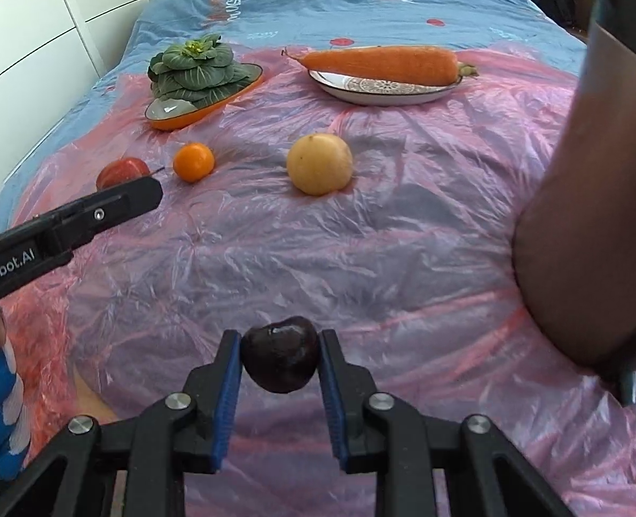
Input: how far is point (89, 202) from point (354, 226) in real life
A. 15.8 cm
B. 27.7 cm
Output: A.
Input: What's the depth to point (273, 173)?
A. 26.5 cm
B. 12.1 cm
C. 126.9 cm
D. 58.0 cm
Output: A.
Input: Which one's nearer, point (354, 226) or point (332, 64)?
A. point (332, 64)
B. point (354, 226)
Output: B.
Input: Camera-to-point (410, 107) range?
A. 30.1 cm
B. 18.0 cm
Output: A.
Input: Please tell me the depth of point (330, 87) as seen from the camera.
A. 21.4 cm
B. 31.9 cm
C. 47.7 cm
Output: B.
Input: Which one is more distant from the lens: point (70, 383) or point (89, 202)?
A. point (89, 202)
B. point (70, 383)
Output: B.
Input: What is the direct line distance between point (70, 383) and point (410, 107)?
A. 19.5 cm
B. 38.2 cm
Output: B.
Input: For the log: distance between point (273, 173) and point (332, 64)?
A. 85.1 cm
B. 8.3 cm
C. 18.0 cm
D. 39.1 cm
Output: C.
